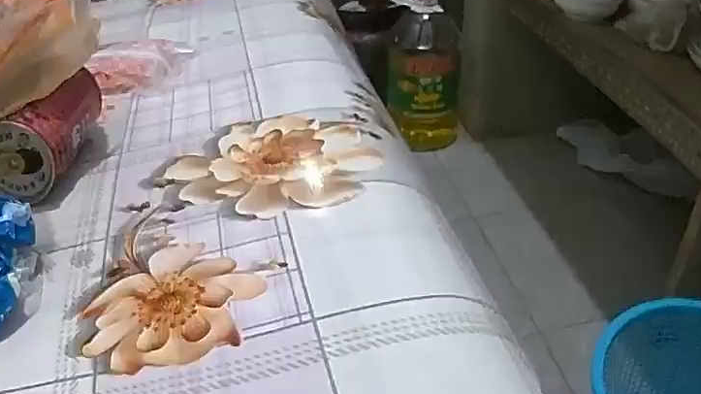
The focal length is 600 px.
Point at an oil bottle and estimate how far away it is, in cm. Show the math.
Pixel: (425, 73)
Edges: (386, 66), (458, 67)
Size in the image = √((458 − 386)² + (67 − 66)²) = 72 px
Real size ≈ 14.6 cm
Depth = focal length × real size ÷ size in the image = 600 × 14.6 ÷ 72 = 121.7 cm
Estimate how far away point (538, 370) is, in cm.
83.4
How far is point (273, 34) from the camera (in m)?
0.507
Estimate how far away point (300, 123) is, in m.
0.371
